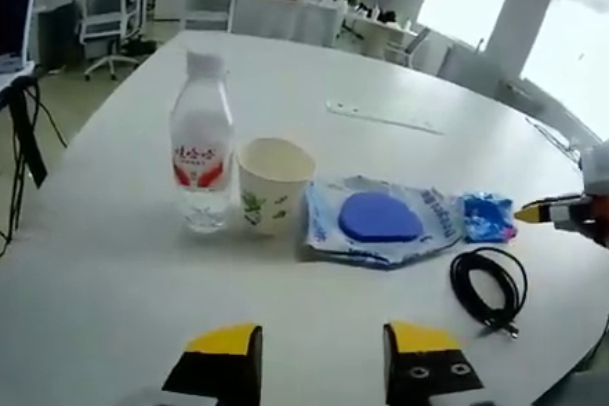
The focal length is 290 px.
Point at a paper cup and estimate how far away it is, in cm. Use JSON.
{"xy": [274, 182], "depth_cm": 24.6}
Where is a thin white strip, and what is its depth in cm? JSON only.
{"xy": [377, 116], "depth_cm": 61.4}
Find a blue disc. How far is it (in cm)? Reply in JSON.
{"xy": [377, 217], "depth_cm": 34.7}
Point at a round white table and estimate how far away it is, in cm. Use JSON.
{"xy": [122, 286], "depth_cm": 20.8}
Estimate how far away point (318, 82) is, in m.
0.692
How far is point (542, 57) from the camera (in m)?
2.111
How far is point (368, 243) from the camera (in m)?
0.324
